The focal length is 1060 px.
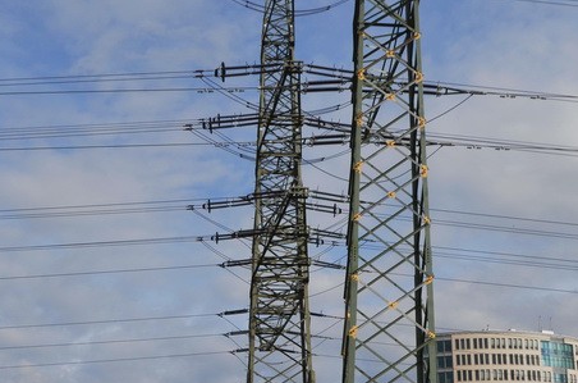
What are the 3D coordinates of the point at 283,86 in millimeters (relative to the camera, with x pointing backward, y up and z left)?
(-37068, 3629, 212)

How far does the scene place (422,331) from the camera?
69.8 feet

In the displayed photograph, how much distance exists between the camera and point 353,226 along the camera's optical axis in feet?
71.9

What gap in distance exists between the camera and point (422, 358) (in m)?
21.4

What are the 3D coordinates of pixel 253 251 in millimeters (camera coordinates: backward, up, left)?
(-36763, -2104, 1231)

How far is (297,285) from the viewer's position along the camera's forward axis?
36033mm

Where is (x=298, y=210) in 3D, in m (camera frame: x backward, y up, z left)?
(-36.54, -0.68, -0.32)

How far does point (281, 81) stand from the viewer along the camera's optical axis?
1455 inches

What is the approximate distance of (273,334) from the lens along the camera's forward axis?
3564cm

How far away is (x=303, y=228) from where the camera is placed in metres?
36.1

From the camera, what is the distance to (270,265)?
118 feet

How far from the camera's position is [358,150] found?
22431 mm
